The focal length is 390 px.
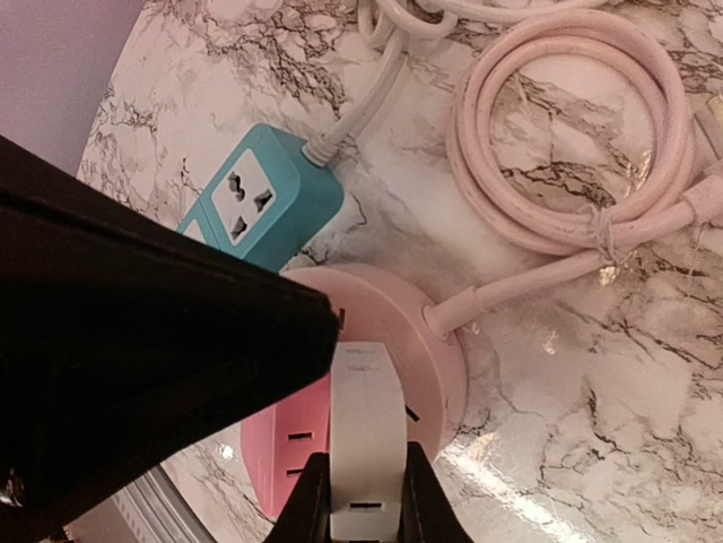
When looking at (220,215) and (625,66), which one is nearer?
(625,66)

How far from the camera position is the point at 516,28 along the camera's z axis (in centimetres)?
12.9

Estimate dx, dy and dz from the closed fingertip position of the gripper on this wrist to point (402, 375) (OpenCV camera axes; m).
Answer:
(0.016, -0.017, 0.032)

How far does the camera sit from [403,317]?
127 millimetres

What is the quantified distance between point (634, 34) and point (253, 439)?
210mm

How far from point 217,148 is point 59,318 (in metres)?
0.220

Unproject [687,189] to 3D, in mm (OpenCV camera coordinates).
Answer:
(116, -27, 98)

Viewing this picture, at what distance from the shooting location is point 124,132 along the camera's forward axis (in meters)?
0.318

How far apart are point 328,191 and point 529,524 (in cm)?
16.8

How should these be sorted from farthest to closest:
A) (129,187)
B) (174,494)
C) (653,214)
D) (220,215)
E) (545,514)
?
1. (129,187)
2. (174,494)
3. (220,215)
4. (545,514)
5. (653,214)

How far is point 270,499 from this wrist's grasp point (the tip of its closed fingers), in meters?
0.043

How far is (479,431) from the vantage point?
0.141m

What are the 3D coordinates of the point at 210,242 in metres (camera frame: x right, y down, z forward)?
(-0.069, -0.013, 0.182)

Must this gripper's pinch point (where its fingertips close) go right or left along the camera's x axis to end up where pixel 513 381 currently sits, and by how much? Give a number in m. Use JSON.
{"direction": "right", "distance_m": 0.060}

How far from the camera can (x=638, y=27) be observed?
4.13 inches

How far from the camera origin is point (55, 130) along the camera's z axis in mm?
386

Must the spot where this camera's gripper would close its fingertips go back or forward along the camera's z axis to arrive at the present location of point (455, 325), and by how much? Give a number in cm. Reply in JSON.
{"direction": "forward", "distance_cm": 3.9}

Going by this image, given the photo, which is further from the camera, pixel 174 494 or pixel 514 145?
pixel 174 494

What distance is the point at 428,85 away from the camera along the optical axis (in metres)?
0.157

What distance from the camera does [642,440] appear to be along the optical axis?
106mm

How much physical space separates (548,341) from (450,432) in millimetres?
49

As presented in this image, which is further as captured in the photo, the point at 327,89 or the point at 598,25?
the point at 327,89

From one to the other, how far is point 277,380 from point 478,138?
0.125 metres

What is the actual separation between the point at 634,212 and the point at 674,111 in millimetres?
46

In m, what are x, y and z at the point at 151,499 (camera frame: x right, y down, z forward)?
(-0.181, 0.208, 0.279)

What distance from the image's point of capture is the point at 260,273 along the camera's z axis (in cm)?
6.1

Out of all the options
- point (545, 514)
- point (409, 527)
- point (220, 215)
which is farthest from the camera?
point (220, 215)
